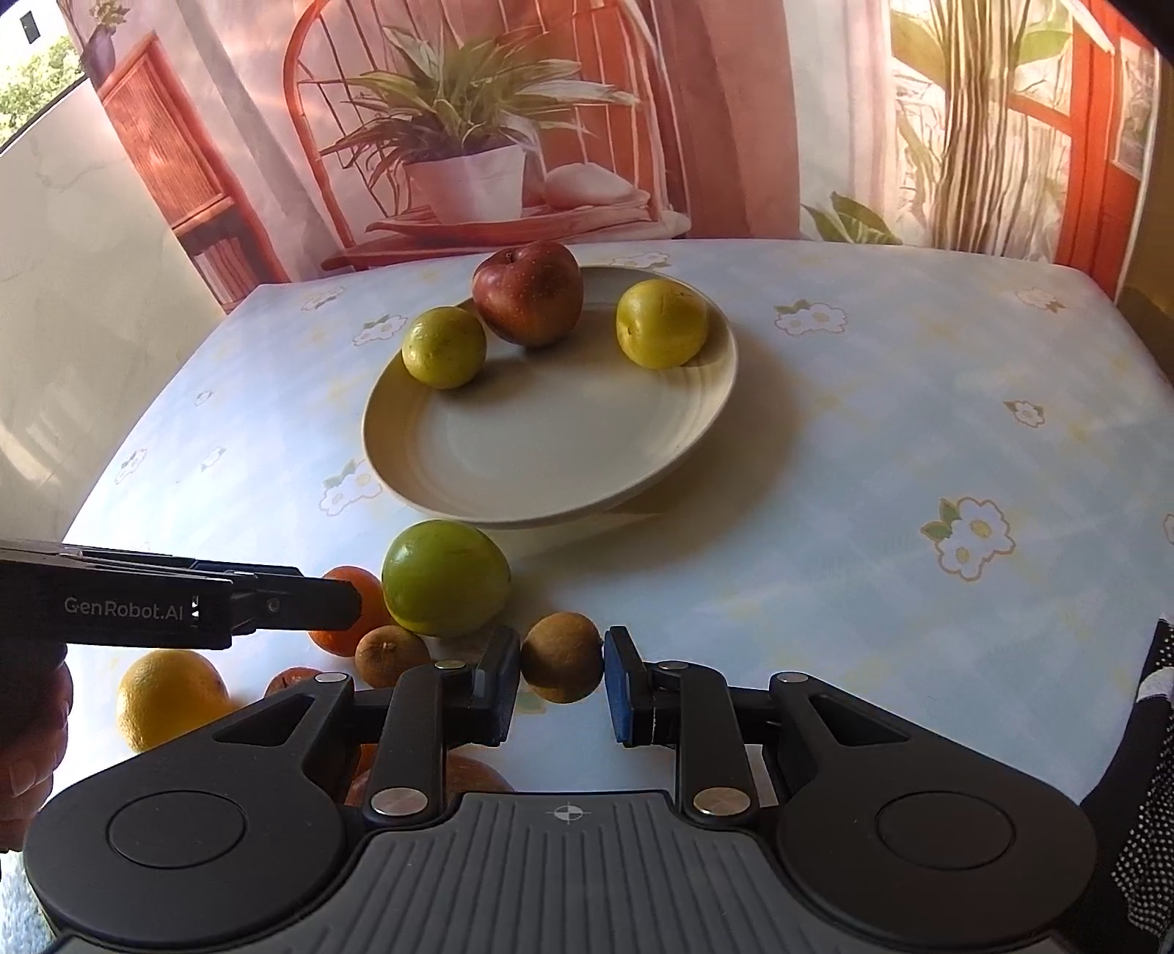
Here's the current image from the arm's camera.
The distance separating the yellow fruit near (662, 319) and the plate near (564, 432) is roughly 7 cm.
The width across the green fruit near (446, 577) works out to 5 cm.
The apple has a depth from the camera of 27 cm.
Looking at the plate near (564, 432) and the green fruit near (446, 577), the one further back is the plate.
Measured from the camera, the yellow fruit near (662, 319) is 25 cm away.
